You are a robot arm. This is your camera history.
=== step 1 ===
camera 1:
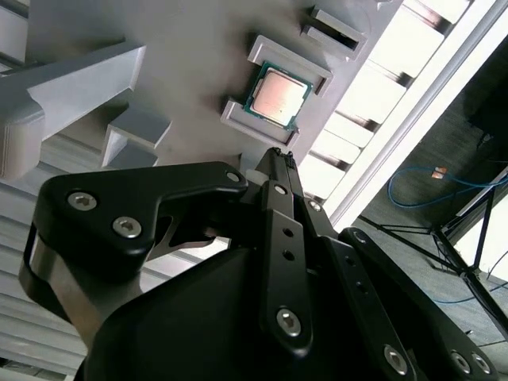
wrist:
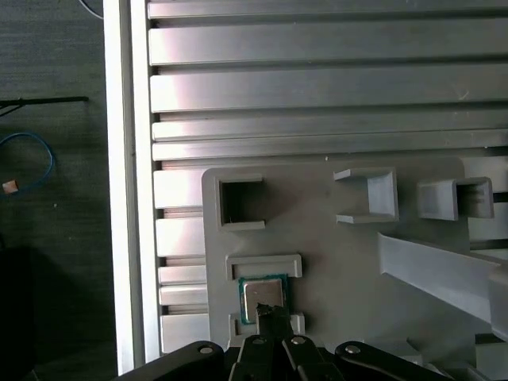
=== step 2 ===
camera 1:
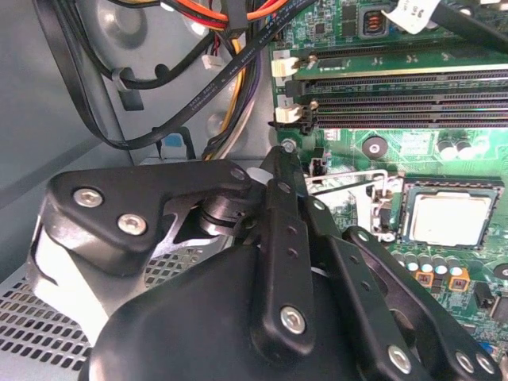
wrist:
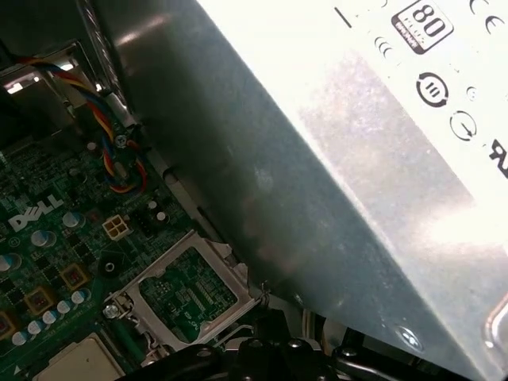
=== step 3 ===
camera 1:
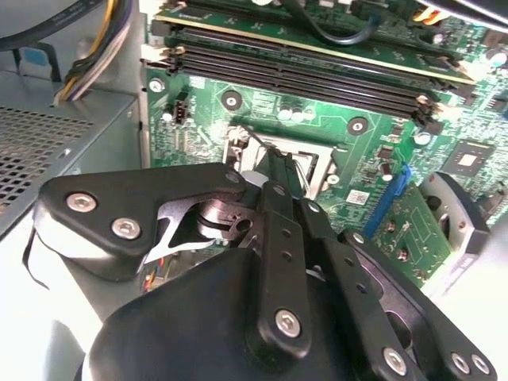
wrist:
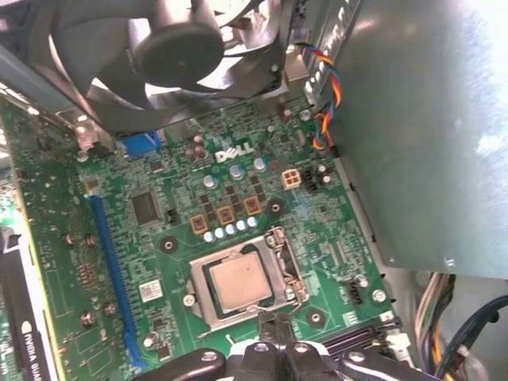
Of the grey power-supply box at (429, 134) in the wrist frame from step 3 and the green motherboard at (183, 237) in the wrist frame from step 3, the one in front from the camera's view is the grey power-supply box.
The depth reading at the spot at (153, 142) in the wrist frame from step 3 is 21.2 cm.
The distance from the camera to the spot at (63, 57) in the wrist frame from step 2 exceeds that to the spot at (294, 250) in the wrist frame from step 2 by 6.4 cm.
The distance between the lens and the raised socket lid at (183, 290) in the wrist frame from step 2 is 17.2 cm.
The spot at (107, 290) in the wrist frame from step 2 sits 16.3 cm from the camera.
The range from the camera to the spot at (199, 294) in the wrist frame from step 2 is 17.3 cm.
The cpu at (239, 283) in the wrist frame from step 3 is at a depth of 19.8 cm.
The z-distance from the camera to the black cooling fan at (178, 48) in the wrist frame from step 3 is 11.7 cm.
